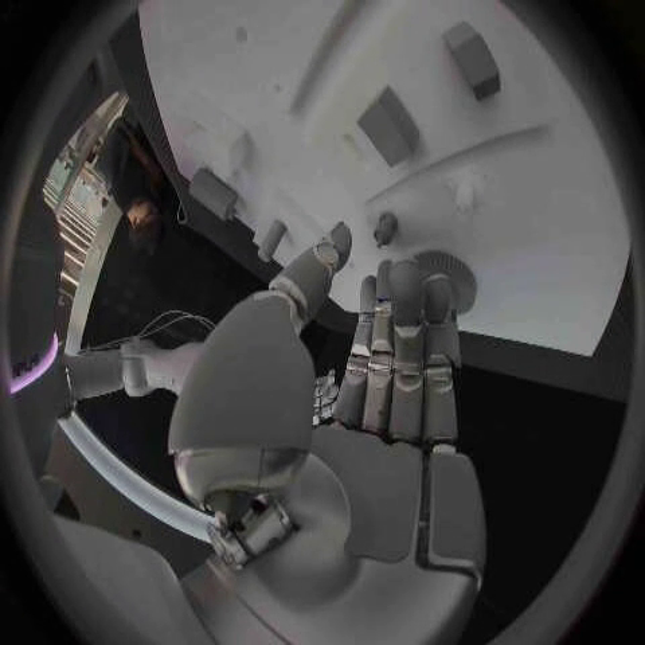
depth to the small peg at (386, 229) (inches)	4.5
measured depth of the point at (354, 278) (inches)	9.3
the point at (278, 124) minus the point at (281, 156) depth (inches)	-1.0
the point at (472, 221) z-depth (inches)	3.1
